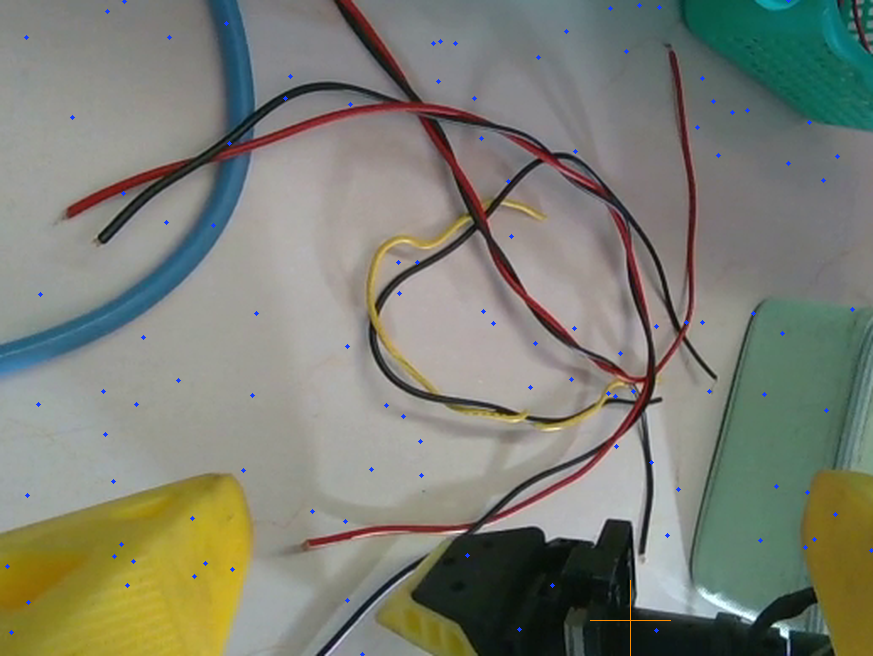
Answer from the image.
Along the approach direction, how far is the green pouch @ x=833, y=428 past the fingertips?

0.257 m

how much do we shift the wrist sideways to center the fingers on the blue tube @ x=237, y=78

left 0.099 m

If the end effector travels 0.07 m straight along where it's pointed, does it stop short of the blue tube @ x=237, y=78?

yes

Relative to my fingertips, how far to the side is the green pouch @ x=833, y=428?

right 0.195 m

